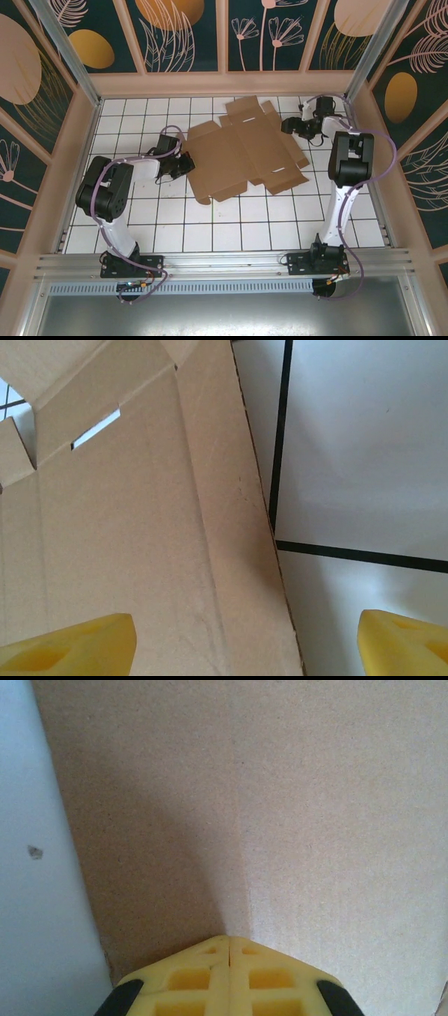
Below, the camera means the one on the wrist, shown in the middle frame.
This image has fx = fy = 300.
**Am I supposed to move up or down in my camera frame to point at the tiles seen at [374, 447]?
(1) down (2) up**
(2)

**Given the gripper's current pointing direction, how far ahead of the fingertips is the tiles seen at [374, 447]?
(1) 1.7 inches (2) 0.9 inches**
(1)

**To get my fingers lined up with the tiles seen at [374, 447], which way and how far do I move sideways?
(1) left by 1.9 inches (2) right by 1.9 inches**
(2)

